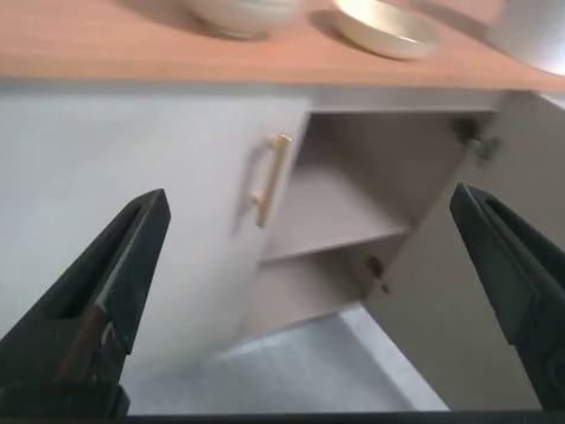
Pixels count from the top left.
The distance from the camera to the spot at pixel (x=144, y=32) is 0.309 m.
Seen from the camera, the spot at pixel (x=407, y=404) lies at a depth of 0.953 m.
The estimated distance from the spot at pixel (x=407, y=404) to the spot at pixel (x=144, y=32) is 0.998 m.
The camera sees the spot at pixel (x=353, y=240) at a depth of 0.732 m.
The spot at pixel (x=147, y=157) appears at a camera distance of 0.372 m.
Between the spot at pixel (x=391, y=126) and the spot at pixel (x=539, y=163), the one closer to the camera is the spot at pixel (x=539, y=163).
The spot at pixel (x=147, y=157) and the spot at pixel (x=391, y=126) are 0.608 m apart.
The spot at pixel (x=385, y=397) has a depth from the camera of 0.956 m.
